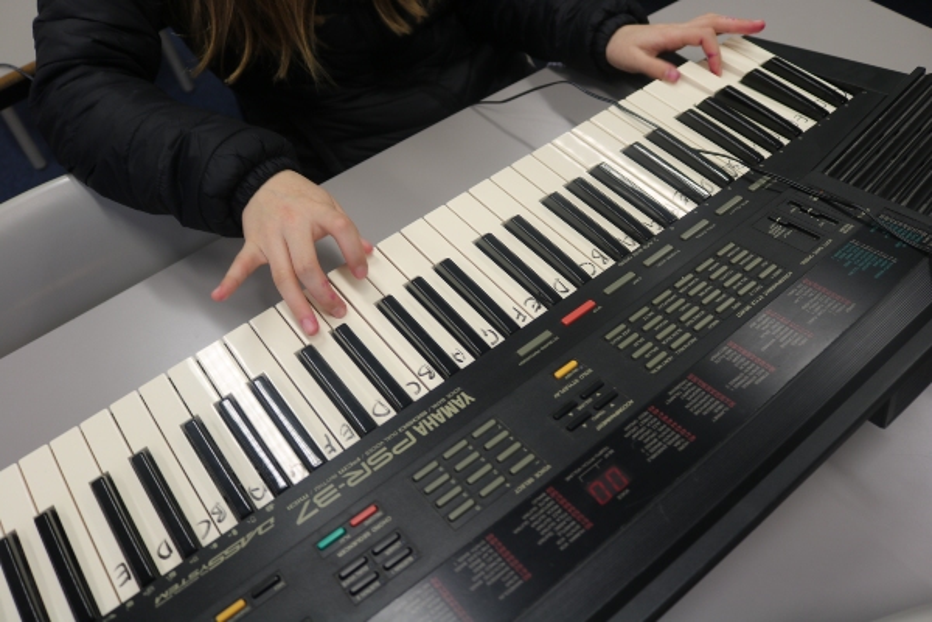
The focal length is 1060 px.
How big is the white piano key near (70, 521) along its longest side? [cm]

roughly 12.3 cm

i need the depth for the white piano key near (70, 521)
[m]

roughly 0.730 m

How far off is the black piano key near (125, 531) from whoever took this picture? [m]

roughly 0.720 m

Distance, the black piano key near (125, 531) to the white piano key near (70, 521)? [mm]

roughly 42 mm

